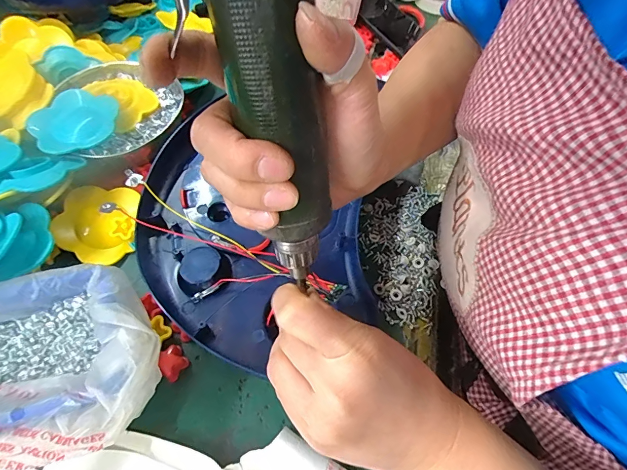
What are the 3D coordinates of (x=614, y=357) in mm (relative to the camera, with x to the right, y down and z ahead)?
(103, 42, 126)

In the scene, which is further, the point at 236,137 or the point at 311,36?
the point at 236,137

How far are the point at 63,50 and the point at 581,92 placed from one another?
46.1 centimetres

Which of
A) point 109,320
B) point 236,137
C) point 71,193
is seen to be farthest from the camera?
point 71,193

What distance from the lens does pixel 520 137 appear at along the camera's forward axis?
0.576ft

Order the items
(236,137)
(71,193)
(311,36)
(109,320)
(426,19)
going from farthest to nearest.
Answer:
1. (426,19)
2. (71,193)
3. (109,320)
4. (236,137)
5. (311,36)

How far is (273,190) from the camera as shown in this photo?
16.0 cm

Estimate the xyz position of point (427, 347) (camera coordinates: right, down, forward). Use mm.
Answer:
(95, 93, 306)

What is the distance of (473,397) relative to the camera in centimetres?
29.6

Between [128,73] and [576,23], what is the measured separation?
0.408 m

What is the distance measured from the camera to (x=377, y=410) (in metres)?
0.170

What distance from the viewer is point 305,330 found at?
0.166 metres

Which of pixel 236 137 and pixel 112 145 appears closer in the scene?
pixel 236 137

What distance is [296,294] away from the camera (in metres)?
0.173

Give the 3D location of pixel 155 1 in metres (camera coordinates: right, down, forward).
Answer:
(-0.238, -0.353, 0.558)

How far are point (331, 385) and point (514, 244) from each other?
0.107 meters

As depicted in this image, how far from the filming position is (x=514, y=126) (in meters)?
0.179

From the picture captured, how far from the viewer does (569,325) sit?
0.149 meters

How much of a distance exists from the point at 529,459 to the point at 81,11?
564 mm

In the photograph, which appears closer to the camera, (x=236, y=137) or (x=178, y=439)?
(x=236, y=137)

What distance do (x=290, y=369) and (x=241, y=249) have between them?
131mm

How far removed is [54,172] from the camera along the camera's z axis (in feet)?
1.022

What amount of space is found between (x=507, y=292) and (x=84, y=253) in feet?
1.077
